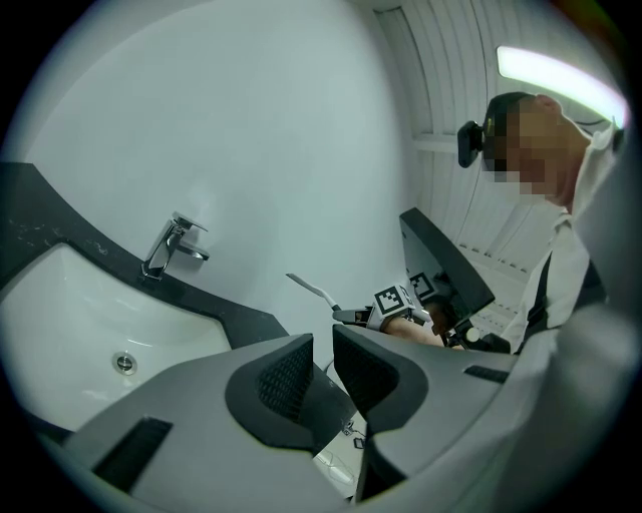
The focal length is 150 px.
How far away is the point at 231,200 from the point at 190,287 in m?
0.287

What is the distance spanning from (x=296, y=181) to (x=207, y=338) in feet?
1.815

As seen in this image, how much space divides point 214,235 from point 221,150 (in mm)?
244

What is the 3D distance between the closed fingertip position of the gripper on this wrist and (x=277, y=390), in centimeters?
6.0

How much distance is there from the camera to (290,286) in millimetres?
681

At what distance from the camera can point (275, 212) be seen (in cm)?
51.2

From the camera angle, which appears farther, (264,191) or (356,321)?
(264,191)

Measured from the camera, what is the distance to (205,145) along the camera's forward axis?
0.929 ft

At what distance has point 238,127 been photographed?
318 millimetres

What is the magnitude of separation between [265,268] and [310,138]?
1.722 feet

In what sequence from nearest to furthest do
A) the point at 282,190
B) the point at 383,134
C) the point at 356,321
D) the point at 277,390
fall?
1. the point at 277,390
2. the point at 356,321
3. the point at 282,190
4. the point at 383,134

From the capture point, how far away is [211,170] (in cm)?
32.3

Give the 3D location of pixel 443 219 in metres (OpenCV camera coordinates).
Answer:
(1.843, -0.535, 1.897)

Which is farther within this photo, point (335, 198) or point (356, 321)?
point (335, 198)

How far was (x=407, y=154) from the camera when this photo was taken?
1149 mm

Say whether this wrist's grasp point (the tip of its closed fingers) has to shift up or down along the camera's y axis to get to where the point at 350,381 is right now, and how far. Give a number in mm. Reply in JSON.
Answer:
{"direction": "down", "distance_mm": 31}

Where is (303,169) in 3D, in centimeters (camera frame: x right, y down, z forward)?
(-7.0, -32.3, 52.4)

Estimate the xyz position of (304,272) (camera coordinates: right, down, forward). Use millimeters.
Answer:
(-84, 81, 718)

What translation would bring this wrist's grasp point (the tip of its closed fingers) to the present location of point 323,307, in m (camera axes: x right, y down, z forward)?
(0.002, 0.286, 0.844)

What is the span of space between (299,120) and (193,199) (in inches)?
17.09

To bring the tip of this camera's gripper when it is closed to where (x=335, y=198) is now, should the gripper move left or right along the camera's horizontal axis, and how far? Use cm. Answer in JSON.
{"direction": "right", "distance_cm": 5.7}

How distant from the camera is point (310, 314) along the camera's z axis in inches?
34.48

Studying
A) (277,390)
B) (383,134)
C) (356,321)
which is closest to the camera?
(277,390)

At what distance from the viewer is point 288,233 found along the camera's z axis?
0.581 m

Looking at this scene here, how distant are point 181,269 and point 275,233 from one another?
329 millimetres

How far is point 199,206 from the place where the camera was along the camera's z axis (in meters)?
0.336

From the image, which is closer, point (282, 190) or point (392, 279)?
point (282, 190)
